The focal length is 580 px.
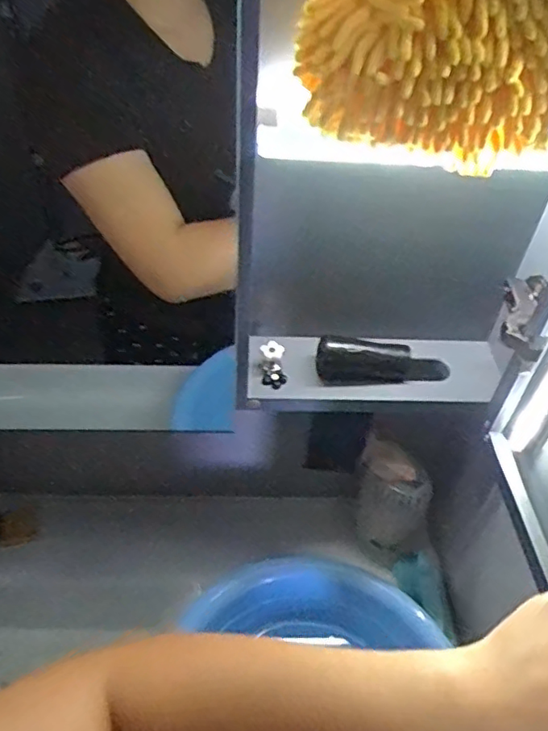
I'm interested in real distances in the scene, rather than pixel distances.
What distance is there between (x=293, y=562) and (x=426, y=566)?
7.43 inches

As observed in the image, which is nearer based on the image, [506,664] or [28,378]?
[506,664]

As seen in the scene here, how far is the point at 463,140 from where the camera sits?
348 millimetres

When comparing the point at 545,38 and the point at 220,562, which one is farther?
the point at 220,562

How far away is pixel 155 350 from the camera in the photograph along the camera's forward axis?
1134mm

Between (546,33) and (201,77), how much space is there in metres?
0.491

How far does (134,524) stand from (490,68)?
77.0 cm

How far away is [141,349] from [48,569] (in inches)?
17.14

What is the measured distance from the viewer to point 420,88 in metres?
0.327

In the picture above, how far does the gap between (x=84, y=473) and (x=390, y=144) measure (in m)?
0.665

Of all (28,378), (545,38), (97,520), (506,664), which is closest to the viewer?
(506,664)

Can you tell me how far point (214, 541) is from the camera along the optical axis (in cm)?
91.6

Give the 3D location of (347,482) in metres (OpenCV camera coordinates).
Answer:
(0.098, 0.156, 0.778)

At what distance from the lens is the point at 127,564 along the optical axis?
0.914m

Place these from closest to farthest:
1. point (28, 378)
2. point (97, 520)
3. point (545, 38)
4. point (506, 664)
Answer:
point (506, 664), point (545, 38), point (97, 520), point (28, 378)

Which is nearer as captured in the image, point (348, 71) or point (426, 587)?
point (348, 71)

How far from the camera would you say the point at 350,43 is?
1.049 feet

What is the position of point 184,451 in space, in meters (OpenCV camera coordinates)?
(-0.128, 0.123, 0.838)

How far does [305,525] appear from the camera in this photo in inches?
35.92

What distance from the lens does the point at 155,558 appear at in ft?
3.008

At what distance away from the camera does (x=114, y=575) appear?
3.010ft

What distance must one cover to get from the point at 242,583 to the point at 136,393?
0.567 m

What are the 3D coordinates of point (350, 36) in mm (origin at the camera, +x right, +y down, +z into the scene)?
(42, -179, 318)
